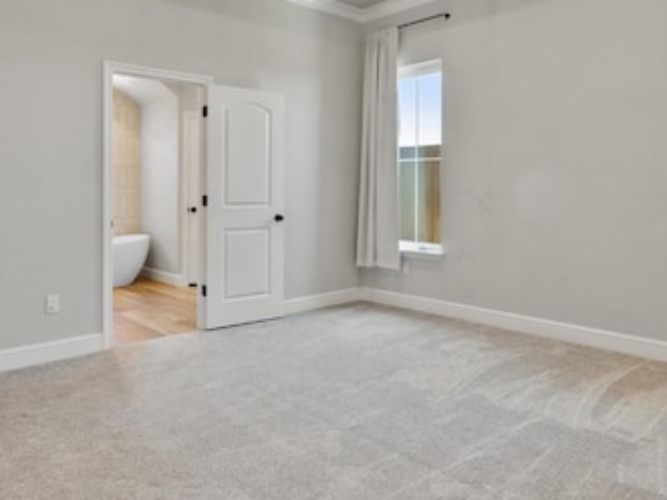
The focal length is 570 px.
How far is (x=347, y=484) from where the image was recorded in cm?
239

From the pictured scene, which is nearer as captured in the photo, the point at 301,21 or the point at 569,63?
the point at 569,63

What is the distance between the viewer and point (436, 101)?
514 cm

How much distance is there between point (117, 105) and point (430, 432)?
6.53m

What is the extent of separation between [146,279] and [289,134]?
140 inches

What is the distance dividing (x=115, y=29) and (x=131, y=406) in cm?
265

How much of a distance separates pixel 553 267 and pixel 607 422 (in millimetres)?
1636

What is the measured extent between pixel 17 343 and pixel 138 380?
92 cm

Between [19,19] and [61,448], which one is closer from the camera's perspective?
[61,448]

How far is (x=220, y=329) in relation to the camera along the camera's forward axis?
4877 millimetres

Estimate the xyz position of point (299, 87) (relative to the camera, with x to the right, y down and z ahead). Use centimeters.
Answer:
(-31, -155, 531)

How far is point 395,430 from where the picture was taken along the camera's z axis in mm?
2868

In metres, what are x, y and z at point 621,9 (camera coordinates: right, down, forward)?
(2.03, -1.69, 3.69)

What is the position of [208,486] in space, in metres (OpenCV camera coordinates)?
(-0.48, 0.92, 2.41)

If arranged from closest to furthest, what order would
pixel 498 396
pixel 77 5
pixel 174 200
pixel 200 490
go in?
pixel 200 490 → pixel 498 396 → pixel 77 5 → pixel 174 200

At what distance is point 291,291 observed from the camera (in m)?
5.45

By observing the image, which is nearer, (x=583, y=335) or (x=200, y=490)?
(x=200, y=490)

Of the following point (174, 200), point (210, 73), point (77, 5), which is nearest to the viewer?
point (77, 5)

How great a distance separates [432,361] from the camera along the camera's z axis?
3892mm

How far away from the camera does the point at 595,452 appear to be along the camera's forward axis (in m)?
2.57

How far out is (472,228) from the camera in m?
4.85

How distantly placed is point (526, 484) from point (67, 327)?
3234 mm

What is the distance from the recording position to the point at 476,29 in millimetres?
4637
